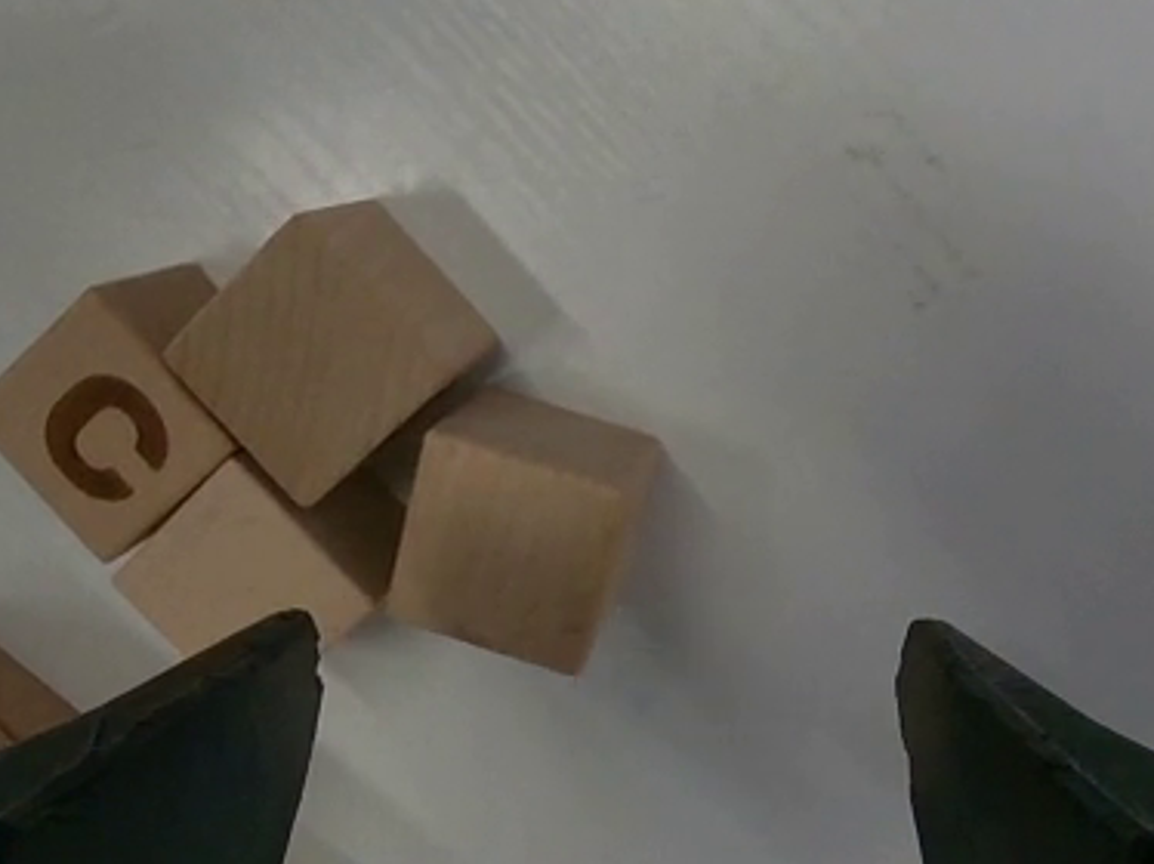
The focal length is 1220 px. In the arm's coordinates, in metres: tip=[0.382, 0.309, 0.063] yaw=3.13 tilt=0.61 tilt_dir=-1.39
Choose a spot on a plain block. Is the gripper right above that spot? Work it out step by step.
Plain block: pixel (526, 526)
Where the gripper would land: (638, 573)
Offset right in the image: about -0.014 m
Offset up in the image: about 0.009 m
Image right, in the arm's axes = (cos(yaw), sin(yaw)) = (cos(3.13), sin(3.13)) = (-1.000, 0.012)
Image up, in the arm's axes = (-sin(yaw), cos(yaw)) = (-0.012, -1.000)
Move = offset right * image right + offset up * image up = -0.014 * (-1.000, 0.012) + 0.009 * (-0.012, -1.000) = (0.014, -0.009) m
Goal = tip + move = (0.382, 0.309) + (0.014, -0.009) = (0.396, 0.300) m
Distance to move = sqrt(0.014^2 + (-0.009)^2) = 0.017 m
Lined up (within 0.02 m)? 0.017 < 0.02, so yes
